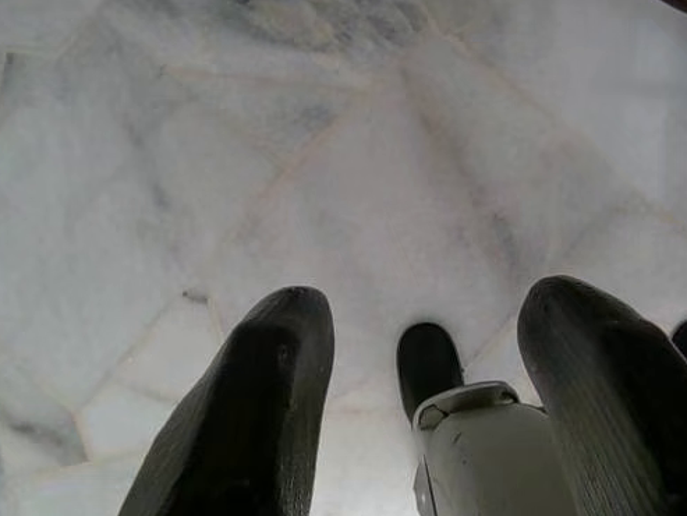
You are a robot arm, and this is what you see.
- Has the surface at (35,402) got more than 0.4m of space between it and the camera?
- Yes.
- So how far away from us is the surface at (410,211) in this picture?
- About 0.677m.
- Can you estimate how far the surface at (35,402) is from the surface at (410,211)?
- About 0.509m.
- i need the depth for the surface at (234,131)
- About 0.712m.
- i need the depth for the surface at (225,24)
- About 0.728m.
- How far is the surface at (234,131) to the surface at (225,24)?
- About 0.140m.
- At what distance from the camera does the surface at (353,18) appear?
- About 0.706m.
